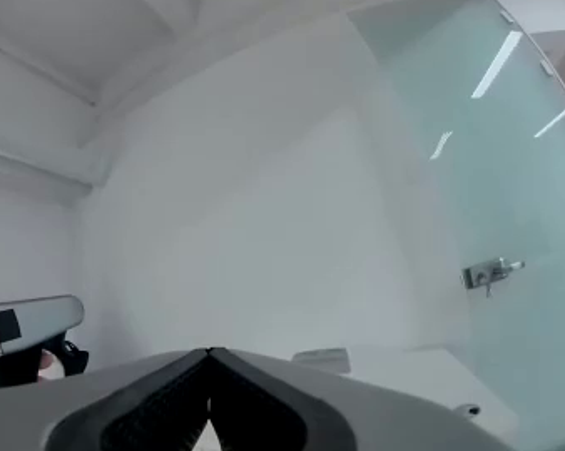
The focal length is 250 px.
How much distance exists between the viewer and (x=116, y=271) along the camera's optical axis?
1.070 metres

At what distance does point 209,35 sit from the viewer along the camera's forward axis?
105.8 centimetres

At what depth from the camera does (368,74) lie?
834 mm

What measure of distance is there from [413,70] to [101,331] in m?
1.833

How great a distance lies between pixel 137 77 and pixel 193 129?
0.662m

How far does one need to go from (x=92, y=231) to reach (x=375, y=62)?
156.4 cm

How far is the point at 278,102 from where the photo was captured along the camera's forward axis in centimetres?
91.5

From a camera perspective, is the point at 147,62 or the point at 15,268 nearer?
the point at 15,268

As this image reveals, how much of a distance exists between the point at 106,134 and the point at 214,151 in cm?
84.4

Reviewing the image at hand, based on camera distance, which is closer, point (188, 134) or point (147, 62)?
point (188, 134)

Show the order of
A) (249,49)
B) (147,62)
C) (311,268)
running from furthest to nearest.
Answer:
(147,62)
(249,49)
(311,268)

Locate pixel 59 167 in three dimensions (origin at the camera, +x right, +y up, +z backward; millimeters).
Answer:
(-1171, 328, -992)

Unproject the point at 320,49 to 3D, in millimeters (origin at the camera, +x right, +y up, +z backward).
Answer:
(177, 671, -891)

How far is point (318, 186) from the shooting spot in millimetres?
850

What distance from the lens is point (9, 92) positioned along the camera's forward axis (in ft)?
2.889

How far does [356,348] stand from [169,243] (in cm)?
81.0

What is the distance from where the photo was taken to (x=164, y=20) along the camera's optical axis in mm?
1198

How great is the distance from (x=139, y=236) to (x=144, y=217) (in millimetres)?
92

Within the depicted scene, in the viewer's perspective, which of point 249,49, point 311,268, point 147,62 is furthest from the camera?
point 147,62

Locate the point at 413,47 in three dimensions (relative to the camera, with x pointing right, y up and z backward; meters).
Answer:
(0.500, 0.616, -0.796)

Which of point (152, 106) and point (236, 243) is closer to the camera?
point (236, 243)

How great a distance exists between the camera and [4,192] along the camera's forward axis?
850 mm

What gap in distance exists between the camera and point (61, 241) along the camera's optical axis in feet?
3.801
